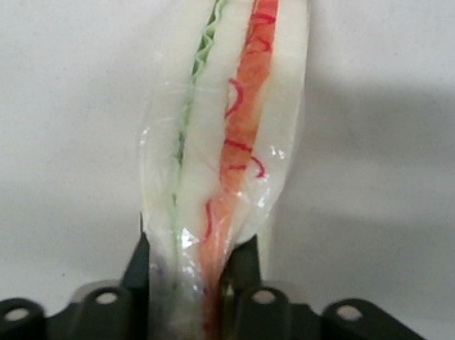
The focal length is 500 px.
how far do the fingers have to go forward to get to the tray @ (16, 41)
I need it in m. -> 0.071
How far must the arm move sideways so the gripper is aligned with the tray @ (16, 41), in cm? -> 8.6 to the left
